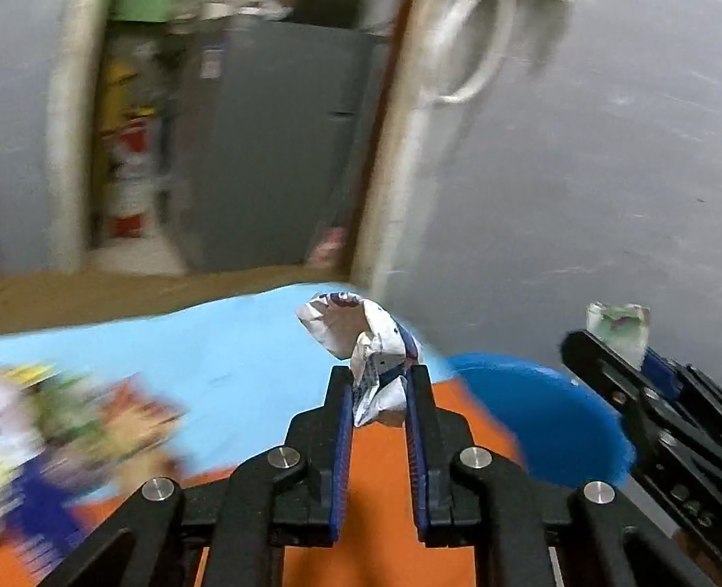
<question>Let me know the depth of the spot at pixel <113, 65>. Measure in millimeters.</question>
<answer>1143</answer>
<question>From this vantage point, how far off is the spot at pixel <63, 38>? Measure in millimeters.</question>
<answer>422</answer>
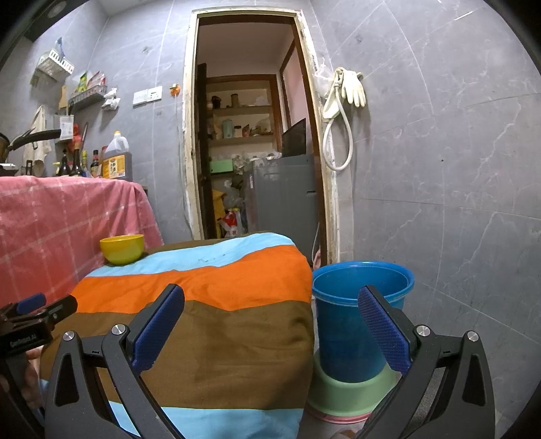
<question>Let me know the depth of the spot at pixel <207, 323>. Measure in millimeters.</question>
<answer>225</answer>
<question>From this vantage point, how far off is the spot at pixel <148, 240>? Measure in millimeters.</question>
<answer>781</answer>
